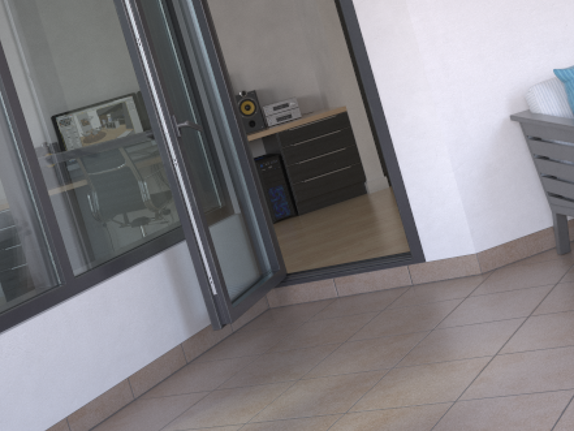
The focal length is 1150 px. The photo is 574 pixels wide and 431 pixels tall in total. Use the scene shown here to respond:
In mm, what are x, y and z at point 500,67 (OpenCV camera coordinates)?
(960, -667, 5150)

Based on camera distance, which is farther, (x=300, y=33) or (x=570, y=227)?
(x=300, y=33)

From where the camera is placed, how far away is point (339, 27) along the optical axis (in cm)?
936

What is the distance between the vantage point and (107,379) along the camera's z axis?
4689mm

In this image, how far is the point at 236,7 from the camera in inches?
383

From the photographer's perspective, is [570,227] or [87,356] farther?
[570,227]

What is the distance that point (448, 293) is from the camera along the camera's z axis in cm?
502

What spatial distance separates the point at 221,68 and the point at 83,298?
143 centimetres

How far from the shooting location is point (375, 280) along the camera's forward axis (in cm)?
545

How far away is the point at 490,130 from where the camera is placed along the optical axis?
5156 mm

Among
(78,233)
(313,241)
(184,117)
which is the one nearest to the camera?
(78,233)

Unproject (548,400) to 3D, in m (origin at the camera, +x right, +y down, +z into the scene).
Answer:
(0.77, 0.54, 3.41)

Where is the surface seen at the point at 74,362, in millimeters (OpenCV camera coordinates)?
(-826, 572, 4546)

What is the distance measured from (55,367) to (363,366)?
1.18 m

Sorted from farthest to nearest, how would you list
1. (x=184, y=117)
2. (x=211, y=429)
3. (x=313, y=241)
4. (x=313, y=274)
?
(x=313, y=241) > (x=313, y=274) > (x=184, y=117) > (x=211, y=429)

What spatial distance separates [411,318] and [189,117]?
4.40ft

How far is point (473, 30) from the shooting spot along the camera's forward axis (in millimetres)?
5105

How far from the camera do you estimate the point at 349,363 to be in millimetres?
4399

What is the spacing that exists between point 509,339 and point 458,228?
44.5 inches

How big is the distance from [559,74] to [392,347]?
55.4 inches

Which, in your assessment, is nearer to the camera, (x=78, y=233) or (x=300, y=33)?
(x=78, y=233)

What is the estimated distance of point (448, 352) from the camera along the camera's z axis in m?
4.17

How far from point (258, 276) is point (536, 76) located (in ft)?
5.23
